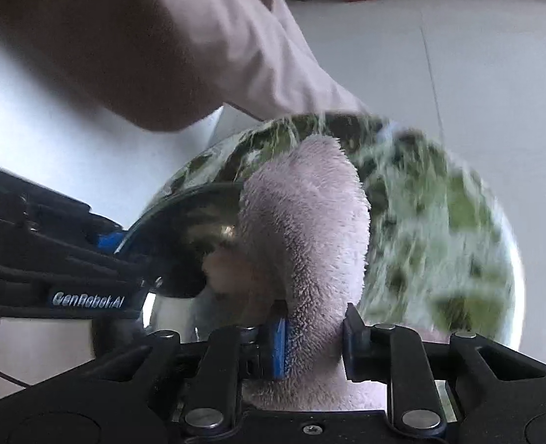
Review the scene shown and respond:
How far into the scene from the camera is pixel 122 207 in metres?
0.746

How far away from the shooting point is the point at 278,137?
296mm

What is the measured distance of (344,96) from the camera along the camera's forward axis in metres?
0.682

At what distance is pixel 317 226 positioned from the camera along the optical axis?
0.130 metres

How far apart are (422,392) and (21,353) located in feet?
2.273

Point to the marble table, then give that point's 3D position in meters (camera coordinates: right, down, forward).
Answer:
[429, 257], at (0.092, 0.021, 0.203)

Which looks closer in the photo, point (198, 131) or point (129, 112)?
point (129, 112)

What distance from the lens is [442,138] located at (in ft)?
2.699

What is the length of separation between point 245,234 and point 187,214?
0.207ft

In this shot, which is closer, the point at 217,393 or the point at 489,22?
the point at 217,393

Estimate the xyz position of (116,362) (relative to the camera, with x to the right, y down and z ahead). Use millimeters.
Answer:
(-39, 34, 79)

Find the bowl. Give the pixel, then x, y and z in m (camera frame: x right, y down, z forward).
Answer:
(192, 222), at (-0.044, 0.000, 0.197)

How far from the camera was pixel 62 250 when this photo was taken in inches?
5.08

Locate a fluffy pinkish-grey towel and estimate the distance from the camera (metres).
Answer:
(310, 222), 0.131 metres

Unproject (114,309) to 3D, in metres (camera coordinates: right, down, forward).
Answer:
(-0.067, 0.036, 0.143)

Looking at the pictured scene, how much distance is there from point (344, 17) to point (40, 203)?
1377 mm

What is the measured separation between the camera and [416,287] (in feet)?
0.645

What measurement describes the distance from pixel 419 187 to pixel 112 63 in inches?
19.32

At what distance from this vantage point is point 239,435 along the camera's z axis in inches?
2.14

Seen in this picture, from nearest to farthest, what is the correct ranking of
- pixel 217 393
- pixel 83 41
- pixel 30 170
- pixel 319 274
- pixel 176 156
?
pixel 217 393
pixel 319 274
pixel 83 41
pixel 30 170
pixel 176 156
